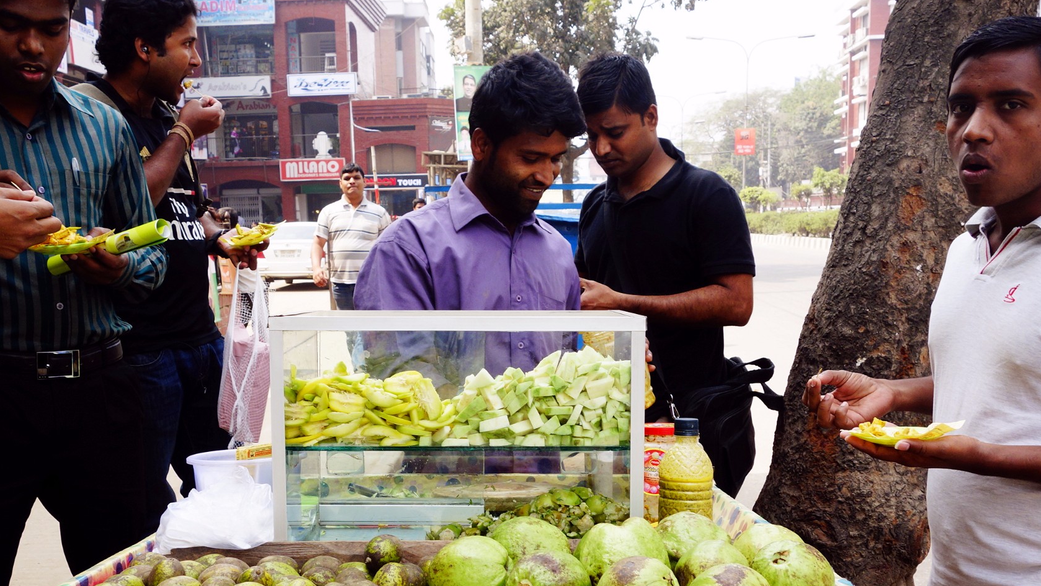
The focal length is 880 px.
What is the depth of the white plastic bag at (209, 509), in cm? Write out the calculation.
Edges: (160, 517), (273, 517)
Real span ≈ 26.0 cm
Span in pixels = 273 − 160 = 113 px
Distance = focal length × real span ÷ span in pixels = 880 × 26.0 ÷ 113 = 202.5 cm
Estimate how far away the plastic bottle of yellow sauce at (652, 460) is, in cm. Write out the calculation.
Edges: (659, 422), (656, 521)
Real span ≈ 24.6 cm
Span in pixels = √((659 − 656)² + (521 − 422)²) = 99 px
Distance = focal length × real span ÷ span in pixels = 880 × 24.6 ÷ 99 = 218.7 cm
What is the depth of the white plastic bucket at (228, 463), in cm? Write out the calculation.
Edges: (194, 472), (272, 464)
Real span ≈ 20.8 cm
Span in pixels = √((272 − 194)² + (472 − 464)²) = 78 px
Distance = focal length × real span ÷ span in pixels = 880 × 20.8 ÷ 78 = 234.7 cm
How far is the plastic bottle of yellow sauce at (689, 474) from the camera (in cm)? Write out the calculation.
Edges: (686, 417), (686, 511)
Real span ≈ 22.9 cm
Span in pixels = 511 − 417 = 94 px
Distance = focal length × real span ÷ span in pixels = 880 × 22.9 ÷ 94 = 214.4 cm
